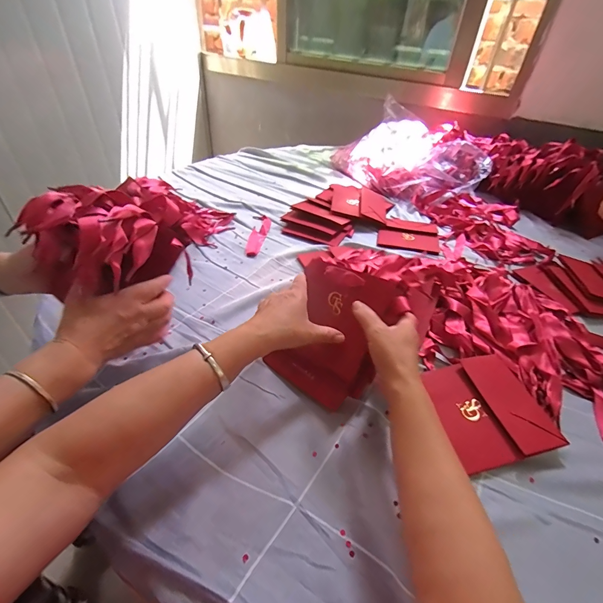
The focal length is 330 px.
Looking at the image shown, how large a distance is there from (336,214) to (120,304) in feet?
1.88

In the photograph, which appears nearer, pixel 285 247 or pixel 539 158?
pixel 285 247

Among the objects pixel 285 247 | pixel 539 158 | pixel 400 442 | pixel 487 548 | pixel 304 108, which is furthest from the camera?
pixel 304 108

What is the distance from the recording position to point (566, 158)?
89.5cm

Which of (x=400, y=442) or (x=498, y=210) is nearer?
(x=400, y=442)

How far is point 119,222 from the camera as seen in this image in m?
0.37

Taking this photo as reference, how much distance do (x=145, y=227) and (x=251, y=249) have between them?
34.2 centimetres

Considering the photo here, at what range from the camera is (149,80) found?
1.60 meters

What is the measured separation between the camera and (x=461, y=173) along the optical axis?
1034mm

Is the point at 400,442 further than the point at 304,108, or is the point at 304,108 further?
the point at 304,108

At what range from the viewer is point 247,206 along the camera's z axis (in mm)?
895

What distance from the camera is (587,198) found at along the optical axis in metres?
0.88

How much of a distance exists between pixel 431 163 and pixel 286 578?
3.622 feet

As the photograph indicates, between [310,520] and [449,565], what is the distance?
0.505 feet

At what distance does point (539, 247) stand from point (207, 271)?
2.605ft

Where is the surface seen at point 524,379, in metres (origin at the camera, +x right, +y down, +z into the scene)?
(0.328, 0.114, 0.490)

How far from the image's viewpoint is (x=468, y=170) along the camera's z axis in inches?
40.06

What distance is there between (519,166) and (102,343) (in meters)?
1.12

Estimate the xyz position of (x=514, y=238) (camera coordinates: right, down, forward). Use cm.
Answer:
(54.6, -16.2, 85.3)

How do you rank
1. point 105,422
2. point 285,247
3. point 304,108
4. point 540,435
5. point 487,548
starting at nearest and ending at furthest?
point 487,548 → point 105,422 → point 540,435 → point 285,247 → point 304,108

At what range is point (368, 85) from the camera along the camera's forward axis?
1.44 m

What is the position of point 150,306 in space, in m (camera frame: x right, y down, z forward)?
(-0.191, 0.007, 0.422)

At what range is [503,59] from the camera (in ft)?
5.34
